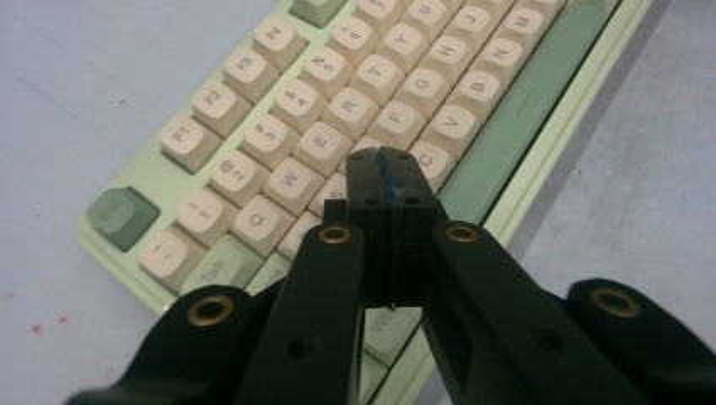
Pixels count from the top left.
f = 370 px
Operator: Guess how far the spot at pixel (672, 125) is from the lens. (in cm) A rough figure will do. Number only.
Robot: 16
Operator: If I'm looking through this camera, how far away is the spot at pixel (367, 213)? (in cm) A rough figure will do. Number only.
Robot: 8
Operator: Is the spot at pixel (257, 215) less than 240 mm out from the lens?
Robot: yes
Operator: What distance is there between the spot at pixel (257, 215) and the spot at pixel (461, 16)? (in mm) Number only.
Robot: 117
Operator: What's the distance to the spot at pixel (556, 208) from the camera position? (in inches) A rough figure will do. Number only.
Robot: 6
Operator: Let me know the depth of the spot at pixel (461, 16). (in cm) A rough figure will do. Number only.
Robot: 15
